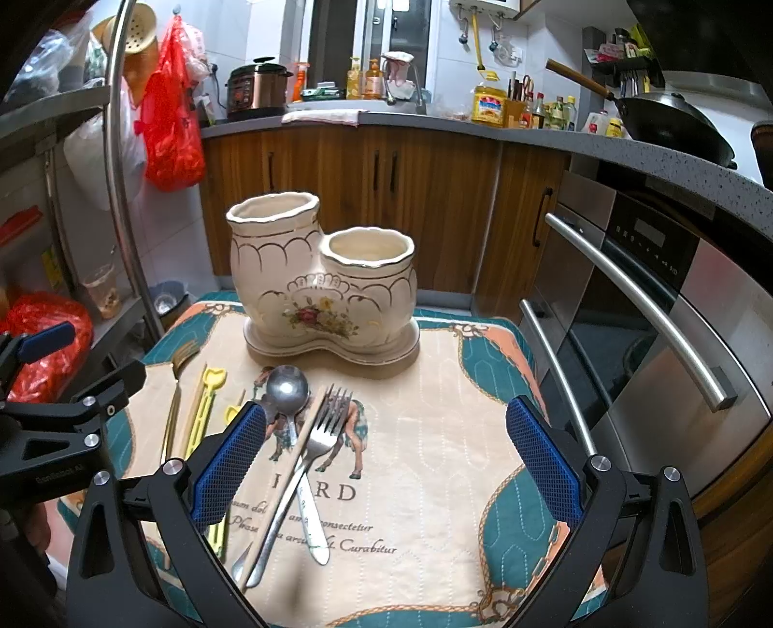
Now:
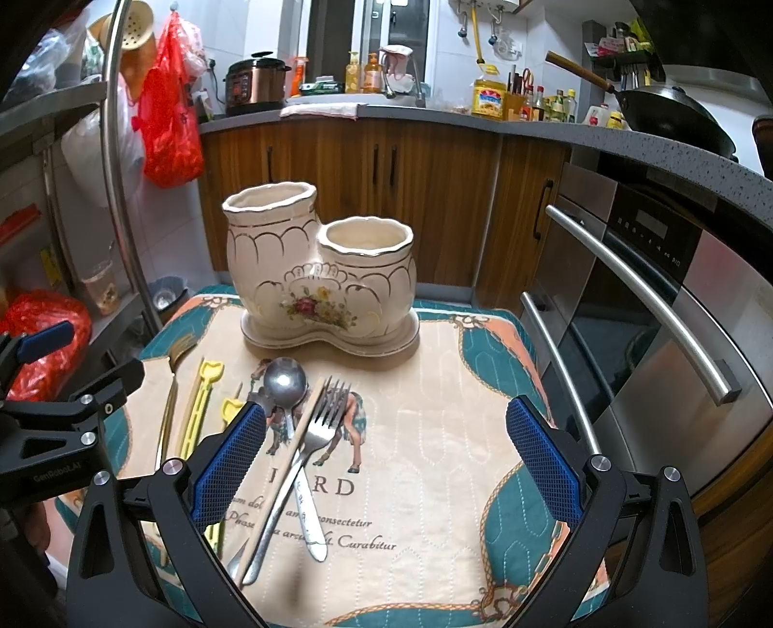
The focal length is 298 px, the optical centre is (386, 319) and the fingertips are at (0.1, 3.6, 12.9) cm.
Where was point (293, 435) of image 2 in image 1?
[296, 441]
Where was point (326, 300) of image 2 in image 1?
[328, 310]
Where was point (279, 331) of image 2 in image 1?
[282, 339]
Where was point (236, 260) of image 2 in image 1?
[239, 269]
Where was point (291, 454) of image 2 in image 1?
[293, 461]
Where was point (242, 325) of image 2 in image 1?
[245, 332]
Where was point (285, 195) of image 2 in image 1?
[289, 206]
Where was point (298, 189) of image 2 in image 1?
[301, 199]
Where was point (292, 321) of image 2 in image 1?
[294, 329]
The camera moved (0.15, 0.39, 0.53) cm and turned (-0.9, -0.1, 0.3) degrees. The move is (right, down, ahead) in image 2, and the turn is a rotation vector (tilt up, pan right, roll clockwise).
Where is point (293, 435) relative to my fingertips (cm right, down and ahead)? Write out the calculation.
Same point in image 1: (296, 441)
Lens distortion: small
With the camera's turn undone = (296, 441) rotated by (0.9, 0.1, -0.3) degrees = (298, 436)
Parallax in x = 298 - 293 = 5 px, too small to triangulate
Estimated depth ~ 21.4 cm
Right of the camera ~ -7.4 cm
Down from the camera ~ 9.1 cm
From the fingertips = (right, down, depth) - fingertips = (-7.4, 9.1, 21.4) - (0.1, 3.6, 12.9) = (-7.5, 5.5, 8.5) cm
Between the fingers? no
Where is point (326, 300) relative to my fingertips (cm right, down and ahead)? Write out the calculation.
Same point in image 1: (328, 310)
Lens distortion: small
With the camera's turn undone = (328, 310) rotated by (0.9, 0.1, -0.3) degrees = (328, 306)
Parallax in y = 306 - 300 = 6 px, too small to triangulate
Estimated depth ~ 24.5 cm
Right of the camera ~ -5.1 cm
Down from the camera ~ -1.6 cm
From the fingertips = (right, down, depth) - fingertips = (-5.1, -1.6, 24.5) - (0.1, 3.6, 12.9) = (-5.2, -5.2, 11.6) cm
Between the fingers? no
